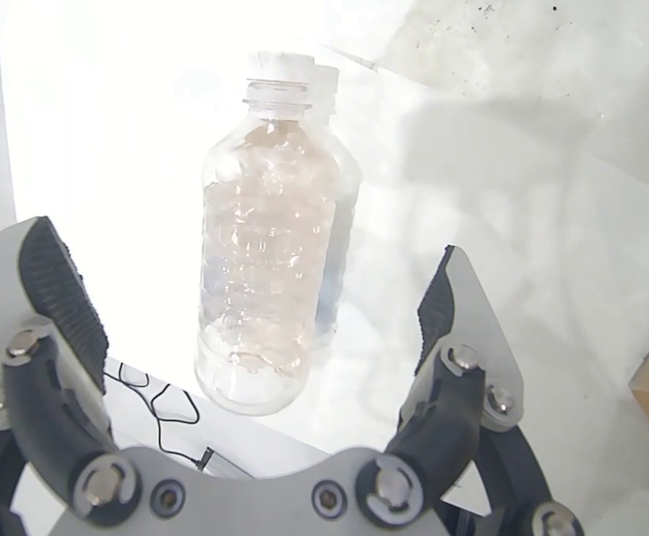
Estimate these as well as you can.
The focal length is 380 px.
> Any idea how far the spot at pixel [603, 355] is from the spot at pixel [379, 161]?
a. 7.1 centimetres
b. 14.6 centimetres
b. 14.6 centimetres
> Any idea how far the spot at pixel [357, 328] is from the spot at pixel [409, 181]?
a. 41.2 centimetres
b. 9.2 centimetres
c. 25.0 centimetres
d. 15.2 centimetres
b. 9.2 centimetres
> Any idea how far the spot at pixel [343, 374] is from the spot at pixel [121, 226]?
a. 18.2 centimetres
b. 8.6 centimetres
a. 18.2 centimetres
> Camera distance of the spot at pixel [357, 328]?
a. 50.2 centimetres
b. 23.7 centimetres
b. 23.7 centimetres
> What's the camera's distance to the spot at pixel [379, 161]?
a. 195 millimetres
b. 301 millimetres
a. 195 millimetres
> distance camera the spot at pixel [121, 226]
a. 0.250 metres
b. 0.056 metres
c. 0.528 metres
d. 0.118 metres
a. 0.250 metres
